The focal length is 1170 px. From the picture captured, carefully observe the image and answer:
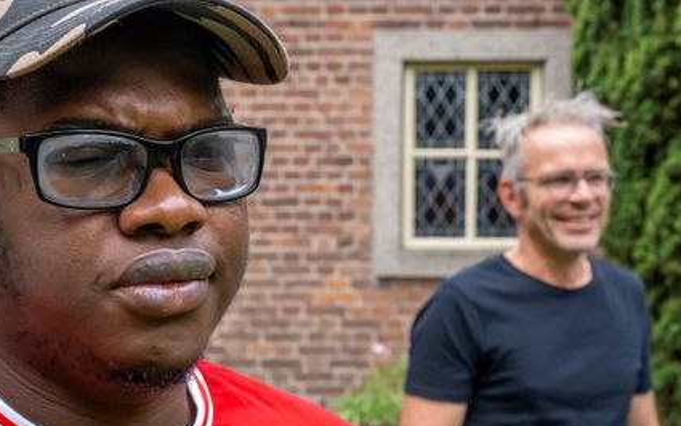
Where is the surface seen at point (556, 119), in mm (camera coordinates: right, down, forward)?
(558, -241, 3036)

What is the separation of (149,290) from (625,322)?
207cm

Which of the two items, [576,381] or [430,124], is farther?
[430,124]

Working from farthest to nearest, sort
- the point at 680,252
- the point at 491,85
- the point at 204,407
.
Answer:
the point at 491,85 > the point at 680,252 > the point at 204,407

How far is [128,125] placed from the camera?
4.07 ft

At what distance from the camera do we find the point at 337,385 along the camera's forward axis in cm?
889

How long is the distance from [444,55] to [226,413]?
298 inches

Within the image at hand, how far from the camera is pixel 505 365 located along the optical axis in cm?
288

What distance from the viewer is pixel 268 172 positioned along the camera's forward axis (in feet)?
29.1

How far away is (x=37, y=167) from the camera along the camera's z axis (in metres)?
1.20

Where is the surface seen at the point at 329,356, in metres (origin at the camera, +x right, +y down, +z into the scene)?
(-0.09, 1.09, 8.90)

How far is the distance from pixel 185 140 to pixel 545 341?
5.97ft

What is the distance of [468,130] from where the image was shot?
8944 mm

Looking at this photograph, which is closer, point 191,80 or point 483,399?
point 191,80

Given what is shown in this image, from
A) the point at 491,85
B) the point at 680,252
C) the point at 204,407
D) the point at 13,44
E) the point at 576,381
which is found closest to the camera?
the point at 13,44

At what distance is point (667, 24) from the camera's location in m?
7.63

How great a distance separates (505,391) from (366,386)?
5722 mm

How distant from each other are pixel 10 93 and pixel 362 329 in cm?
774

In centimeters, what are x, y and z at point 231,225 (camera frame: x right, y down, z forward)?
(-12, 1, 132)

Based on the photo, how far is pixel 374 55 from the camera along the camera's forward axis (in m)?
8.86

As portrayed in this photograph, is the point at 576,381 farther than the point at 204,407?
Yes

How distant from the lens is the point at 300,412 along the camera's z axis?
152 centimetres

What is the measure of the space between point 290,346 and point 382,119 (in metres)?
1.86
